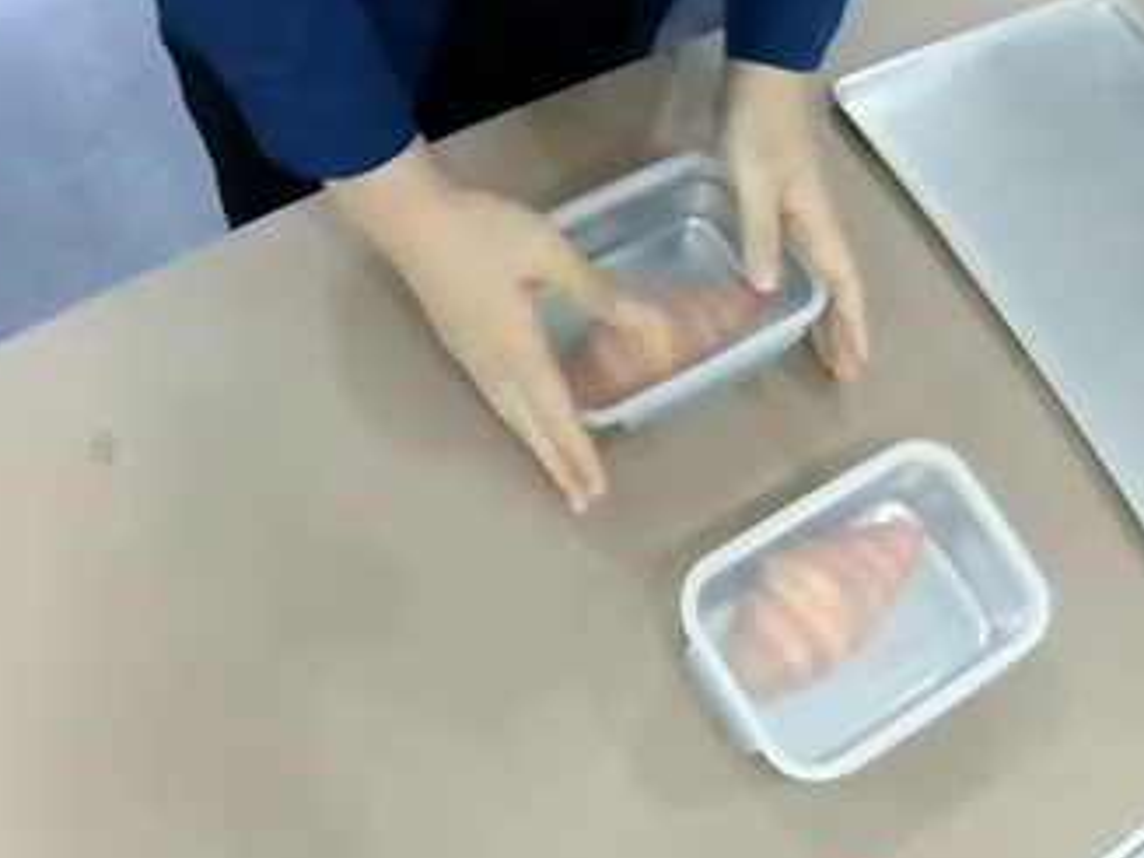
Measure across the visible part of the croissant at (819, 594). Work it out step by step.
True span ≈ 7.0 cm
Opposite edges: (776, 551), (865, 640)
Span in pixels = √((865 - 776)² + (640 - 551)²) = 126 px
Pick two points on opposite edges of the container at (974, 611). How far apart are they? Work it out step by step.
True span ≈ 13.8 cm
Opposite edges: (788, 506), (929, 723)
Span in pixels = √((929 - 788)² + (723 - 506)²) = 259 px
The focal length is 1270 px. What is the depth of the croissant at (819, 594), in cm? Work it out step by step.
Depth = focal length · true span / span in pixels = 1270 · 7.0 / 126 = 70.6 cm
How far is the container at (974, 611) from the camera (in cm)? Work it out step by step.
Depth = focal length · true span / span in pixels = 1270 · 13.8 / 259 = 67.7 cm
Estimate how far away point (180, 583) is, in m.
0.710
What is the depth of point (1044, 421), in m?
0.744
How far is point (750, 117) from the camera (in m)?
0.690
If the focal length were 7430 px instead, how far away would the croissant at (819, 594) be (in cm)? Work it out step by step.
Depth = focal length · true span / span in pixels = 7430 · 7.0 / 126 = 412.8 cm
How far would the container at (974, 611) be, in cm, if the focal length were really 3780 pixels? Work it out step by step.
Depth = focal length · true span / span in pixels = 3780 · 13.8 / 259 = 201.4 cm
